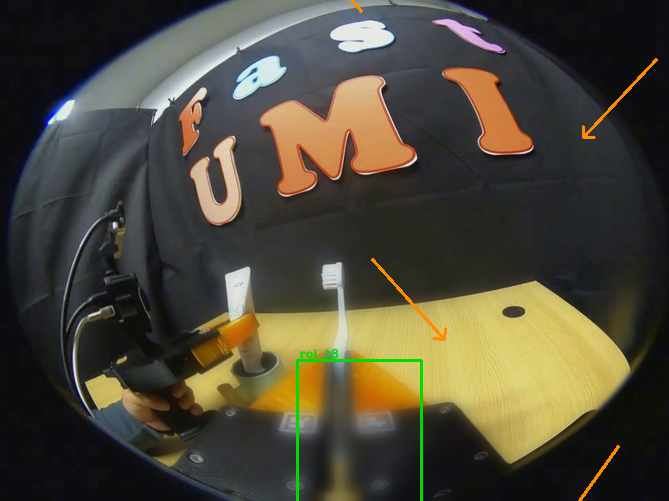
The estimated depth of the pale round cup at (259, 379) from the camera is 23.6 centimetres.
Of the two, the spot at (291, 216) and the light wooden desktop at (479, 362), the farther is the spot at (291, 216).
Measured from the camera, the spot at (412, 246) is 50.6 centimetres away.
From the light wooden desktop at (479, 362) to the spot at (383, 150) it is 51.7 centimetres.
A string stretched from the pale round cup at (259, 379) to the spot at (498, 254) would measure 56.0 centimetres.
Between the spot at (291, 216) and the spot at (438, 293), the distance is 45.4 centimetres.
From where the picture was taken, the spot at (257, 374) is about 26.0 centimetres away.
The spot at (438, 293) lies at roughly 51.6 centimetres from the camera.
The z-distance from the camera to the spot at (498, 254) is 43.0 centimetres.
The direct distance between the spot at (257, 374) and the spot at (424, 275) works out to 43.8 centimetres.
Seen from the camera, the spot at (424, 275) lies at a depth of 51.5 centimetres.
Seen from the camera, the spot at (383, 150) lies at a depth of 46.1 centimetres.
